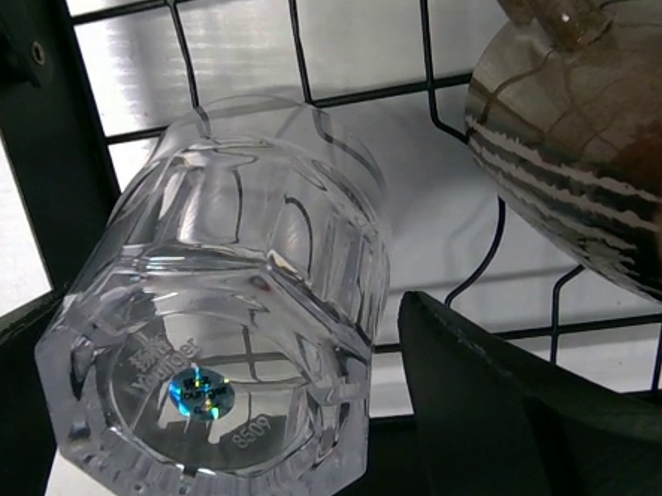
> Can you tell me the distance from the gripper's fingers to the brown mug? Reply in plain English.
The separation between the fingertips and the brown mug measures 9.2 cm.
